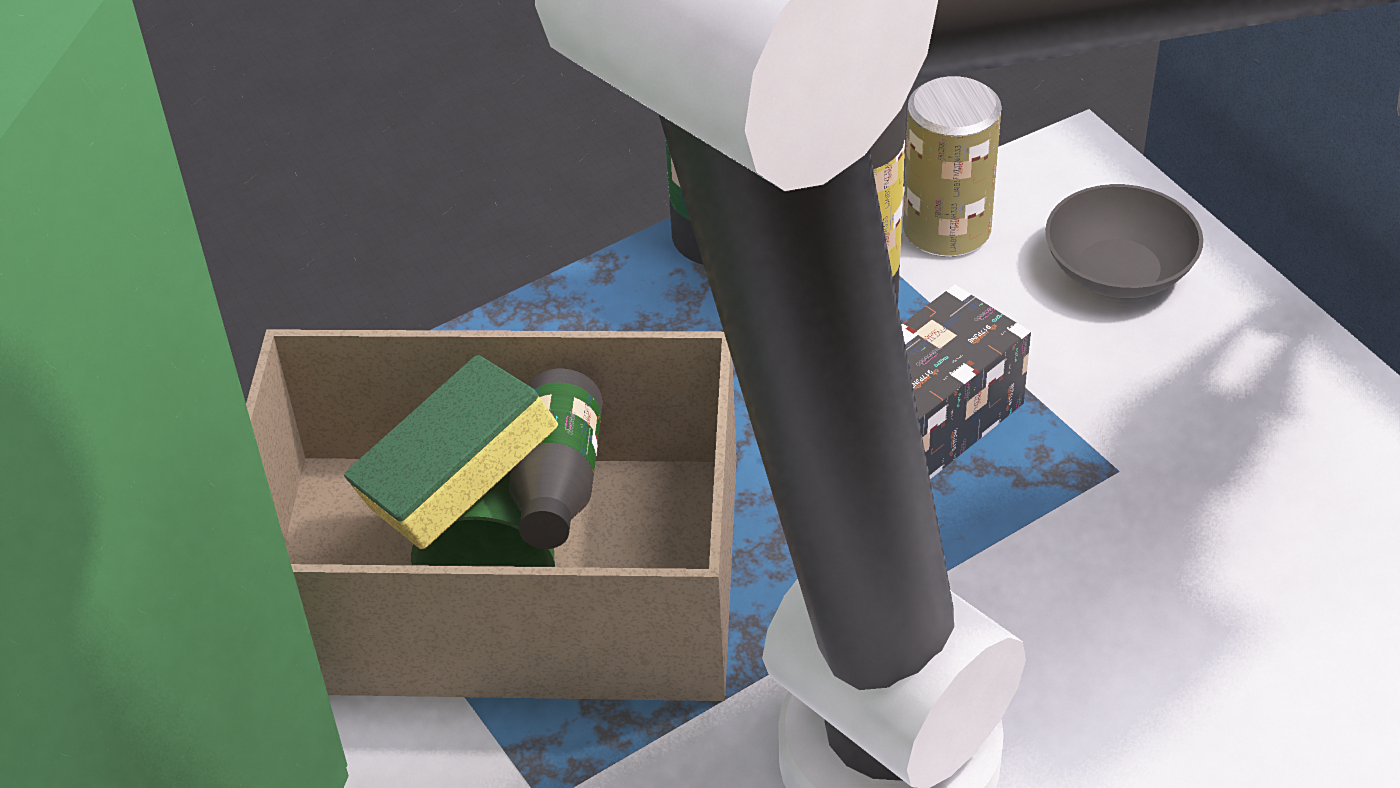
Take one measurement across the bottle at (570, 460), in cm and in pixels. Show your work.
Real size ~ 4.1 cm
Endpoints: (527, 455), (594, 464)
Apparent size = sqrt((594 - 527)**2 + (464 - 455)**2) = 68 px
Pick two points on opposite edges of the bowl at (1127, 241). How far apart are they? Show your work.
Real size ~ 11.1 cm
Endpoints: (1047, 241), (1203, 241)
Apparent size = 1203 - 1047 = 156 px
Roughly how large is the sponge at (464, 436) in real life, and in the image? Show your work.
Real size ~ 11.7 cm
Endpoints: (379, 515), (523, 383)
Apparent size = sqrt((523 - 379)**2 + (515 - 383)**2) = 195 px
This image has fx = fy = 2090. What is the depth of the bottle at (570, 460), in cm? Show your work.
Depth = focal length * real size / apparent size = 2090 * 4.1 / 68 = 126.0 cm
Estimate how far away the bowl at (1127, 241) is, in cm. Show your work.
Depth = focal length * real size / apparent size = 2090 * 11.1 / 156 = 148.7 cm
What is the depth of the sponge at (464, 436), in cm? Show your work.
Depth = focal length * real size / apparent size = 2090 * 11.7 / 195 = 125.4 cm
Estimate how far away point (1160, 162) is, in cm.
174.1
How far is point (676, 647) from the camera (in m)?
1.240
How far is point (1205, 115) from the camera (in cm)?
165.9
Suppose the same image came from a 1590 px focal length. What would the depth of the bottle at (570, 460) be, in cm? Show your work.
Depth = focal length * real size / apparent size = 1590 * 4.1 / 68 = 95.9 cm
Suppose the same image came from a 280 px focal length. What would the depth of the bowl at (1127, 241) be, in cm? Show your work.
Depth = focal length * real size / apparent size = 280 * 11.1 / 156 = 19.9 cm
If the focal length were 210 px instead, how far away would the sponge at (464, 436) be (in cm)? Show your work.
Depth = focal length * real size / apparent size = 210 * 11.7 / 195 = 12.6 cm
